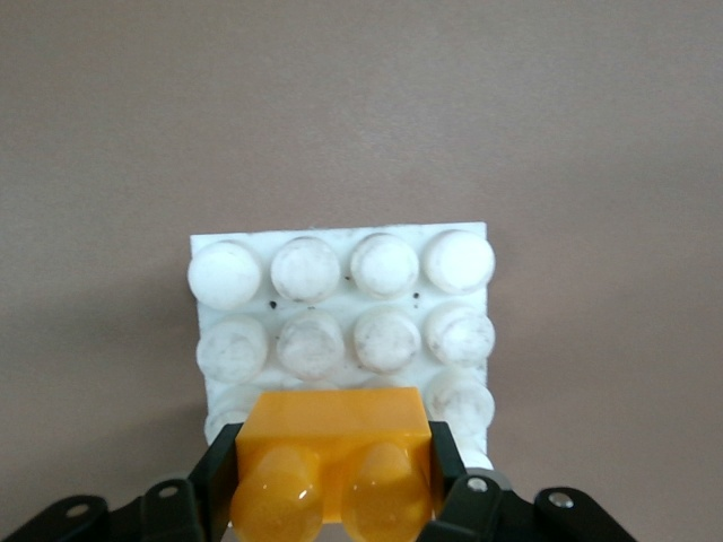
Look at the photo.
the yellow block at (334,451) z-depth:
0.139 m
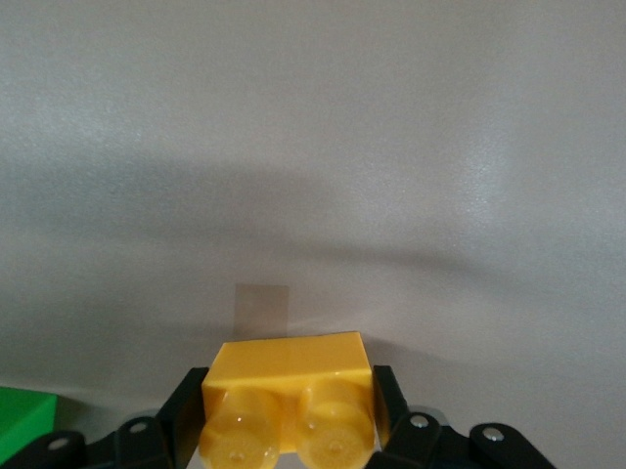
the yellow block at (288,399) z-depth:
0.147 m
